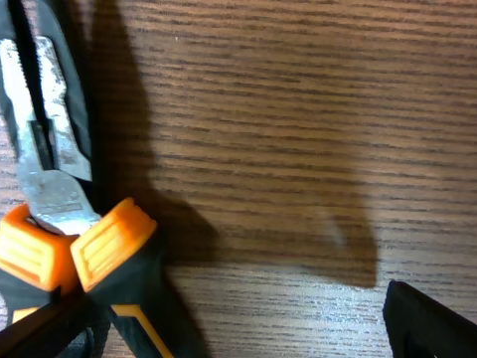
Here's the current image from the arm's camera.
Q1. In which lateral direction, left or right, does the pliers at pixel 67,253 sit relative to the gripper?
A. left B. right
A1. A

